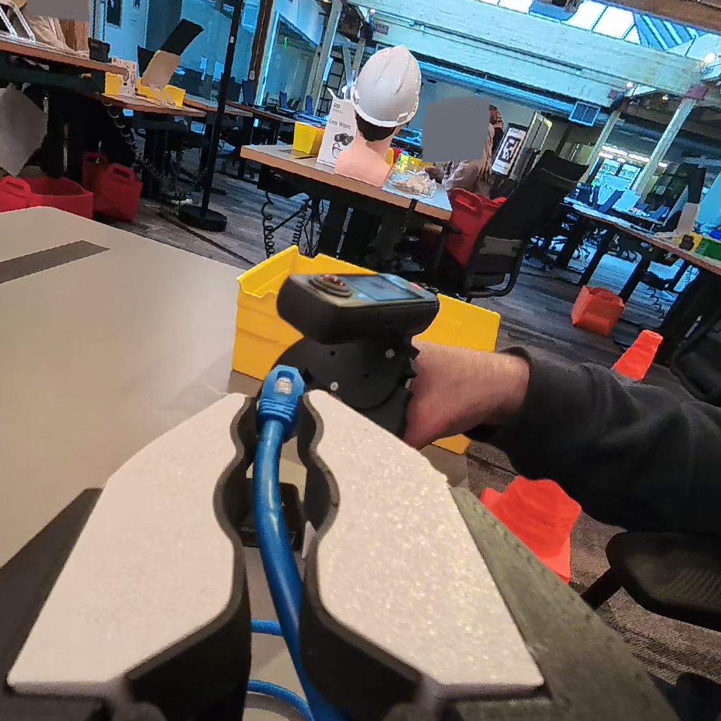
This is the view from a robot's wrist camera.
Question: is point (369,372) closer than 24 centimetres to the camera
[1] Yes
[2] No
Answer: [2] No

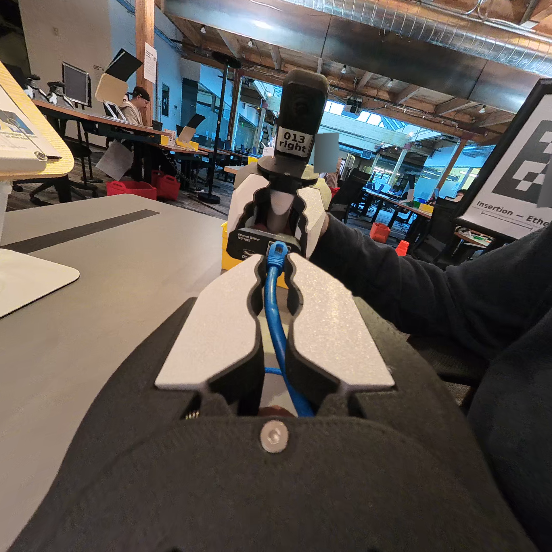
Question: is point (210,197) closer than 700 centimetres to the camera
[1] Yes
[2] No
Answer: [1] Yes

